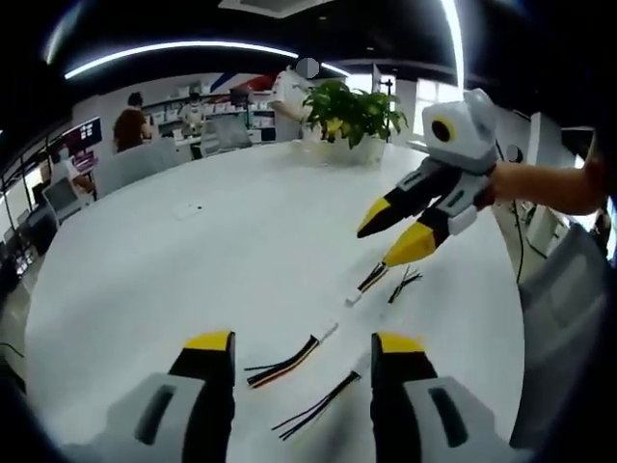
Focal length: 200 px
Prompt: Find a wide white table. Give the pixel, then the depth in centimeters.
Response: (222, 241), 28 cm

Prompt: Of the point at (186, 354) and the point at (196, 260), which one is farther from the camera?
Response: the point at (196, 260)

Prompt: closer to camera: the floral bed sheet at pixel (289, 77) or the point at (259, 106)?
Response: can't see any floral bed sheet

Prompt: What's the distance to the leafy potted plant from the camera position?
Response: 57 cm

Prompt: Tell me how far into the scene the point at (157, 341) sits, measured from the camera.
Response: 14 cm

